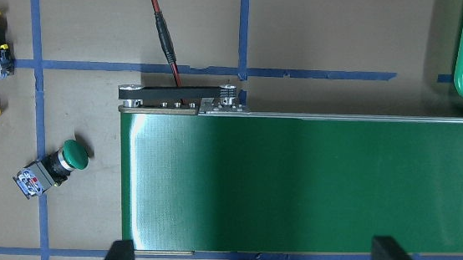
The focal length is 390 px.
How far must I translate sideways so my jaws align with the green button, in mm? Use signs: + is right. -183
